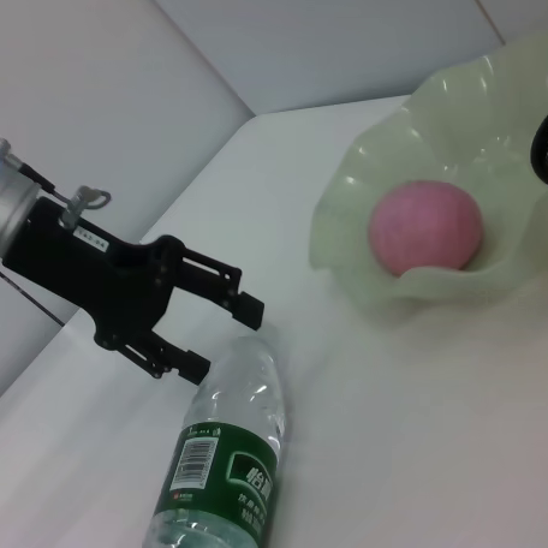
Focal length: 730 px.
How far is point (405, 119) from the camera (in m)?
0.51
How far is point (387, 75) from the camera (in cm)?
67.6
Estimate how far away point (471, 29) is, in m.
0.56
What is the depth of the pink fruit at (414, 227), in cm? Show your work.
Real span ≈ 6.5 cm
Endpoints: (368, 233), (482, 219)
Apparent span = √((482 − 368)² + (233 − 219)²) = 115 px
Depth = focal length × real span ÷ apparent span = 730 × 6.5 ÷ 115 = 41.3 cm
